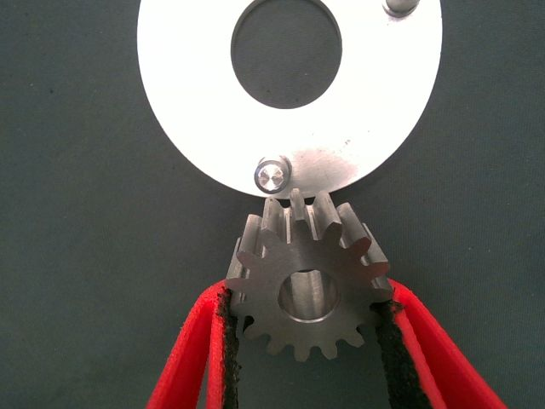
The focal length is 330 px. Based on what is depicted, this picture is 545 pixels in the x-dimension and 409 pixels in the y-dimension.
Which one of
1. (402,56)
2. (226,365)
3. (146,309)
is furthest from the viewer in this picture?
(146,309)

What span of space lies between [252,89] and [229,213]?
63 mm

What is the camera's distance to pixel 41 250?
18.4 centimetres

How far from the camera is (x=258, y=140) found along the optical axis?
159mm

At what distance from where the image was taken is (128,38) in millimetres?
153

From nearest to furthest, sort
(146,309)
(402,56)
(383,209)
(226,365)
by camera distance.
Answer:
(226,365) < (402,56) < (383,209) < (146,309)

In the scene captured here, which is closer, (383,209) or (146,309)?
(383,209)

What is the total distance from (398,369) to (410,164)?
0.379 feet

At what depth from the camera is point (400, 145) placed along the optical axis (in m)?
0.16

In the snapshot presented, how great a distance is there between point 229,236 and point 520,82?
0.16 metres

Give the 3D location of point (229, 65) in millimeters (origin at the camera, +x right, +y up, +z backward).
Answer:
(-21, 68, -152)

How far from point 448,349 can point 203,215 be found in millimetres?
132

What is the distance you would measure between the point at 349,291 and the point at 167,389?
0.04 metres

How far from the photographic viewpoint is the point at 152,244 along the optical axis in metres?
0.18

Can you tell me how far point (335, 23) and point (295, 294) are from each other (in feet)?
0.41

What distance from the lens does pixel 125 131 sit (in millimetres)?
165

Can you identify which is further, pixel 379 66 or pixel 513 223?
pixel 513 223

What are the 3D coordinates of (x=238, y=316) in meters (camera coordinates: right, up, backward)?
(-0.009, -0.027, -0.084)

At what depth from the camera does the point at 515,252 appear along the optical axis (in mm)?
174

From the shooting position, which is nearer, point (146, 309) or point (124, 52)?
point (124, 52)

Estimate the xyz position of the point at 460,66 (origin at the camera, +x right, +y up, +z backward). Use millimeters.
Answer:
(86, 67, -151)

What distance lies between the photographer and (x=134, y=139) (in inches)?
6.52

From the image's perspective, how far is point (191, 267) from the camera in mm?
182
